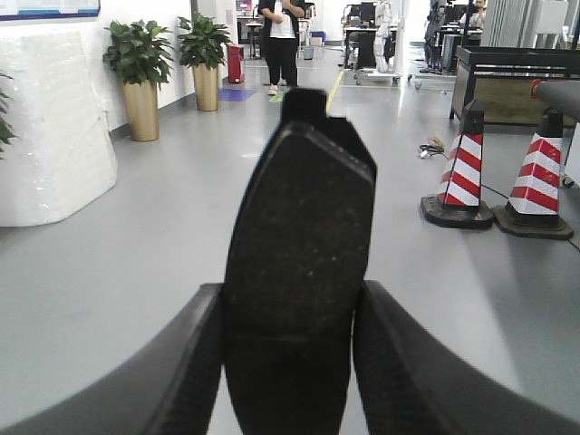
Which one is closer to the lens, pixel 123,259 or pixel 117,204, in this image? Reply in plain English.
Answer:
Pretty sure it's pixel 123,259.
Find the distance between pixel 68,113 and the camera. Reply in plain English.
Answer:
I'd estimate 8.2ft.
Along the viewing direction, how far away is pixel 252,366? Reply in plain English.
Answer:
About 0.4ft from the camera.
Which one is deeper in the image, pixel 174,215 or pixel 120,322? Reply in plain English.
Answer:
pixel 174,215
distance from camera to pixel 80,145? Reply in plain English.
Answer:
Looks like 8.5ft.
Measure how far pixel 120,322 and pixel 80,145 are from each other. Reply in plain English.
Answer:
roughly 4.3ft
